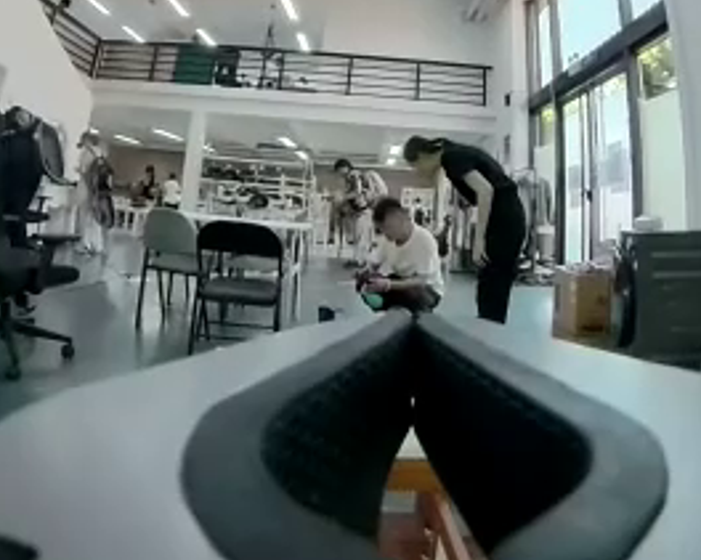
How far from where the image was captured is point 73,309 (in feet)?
8.791

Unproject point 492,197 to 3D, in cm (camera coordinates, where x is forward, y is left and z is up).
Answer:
(185.0, -68.7, 37.4)

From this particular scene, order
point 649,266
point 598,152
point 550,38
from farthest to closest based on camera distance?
1. point 550,38
2. point 598,152
3. point 649,266

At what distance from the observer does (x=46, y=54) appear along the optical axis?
3.516 meters

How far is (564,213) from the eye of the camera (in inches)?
176.03

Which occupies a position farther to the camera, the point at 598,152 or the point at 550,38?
the point at 550,38

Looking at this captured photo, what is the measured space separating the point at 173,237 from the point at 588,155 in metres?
4.031

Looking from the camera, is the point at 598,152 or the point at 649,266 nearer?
the point at 649,266

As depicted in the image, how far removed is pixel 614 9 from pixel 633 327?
3400 mm

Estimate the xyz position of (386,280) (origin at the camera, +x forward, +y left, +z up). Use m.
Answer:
(2.596, -0.223, -0.004)

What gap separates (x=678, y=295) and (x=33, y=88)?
564.4cm

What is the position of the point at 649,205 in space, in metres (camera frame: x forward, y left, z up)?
(2.926, -2.585, 0.474)

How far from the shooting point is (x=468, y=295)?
14.413 ft

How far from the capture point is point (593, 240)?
3.829m

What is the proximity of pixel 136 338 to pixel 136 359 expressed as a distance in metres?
0.326

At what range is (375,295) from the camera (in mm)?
2519

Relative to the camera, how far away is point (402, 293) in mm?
2535

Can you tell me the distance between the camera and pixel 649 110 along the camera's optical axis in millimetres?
2736

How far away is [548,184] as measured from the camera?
4.587m

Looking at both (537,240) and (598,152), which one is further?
(537,240)

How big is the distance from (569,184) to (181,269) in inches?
165.67

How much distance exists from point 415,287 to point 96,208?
403.6 centimetres

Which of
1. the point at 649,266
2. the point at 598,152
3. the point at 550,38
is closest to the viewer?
the point at 649,266
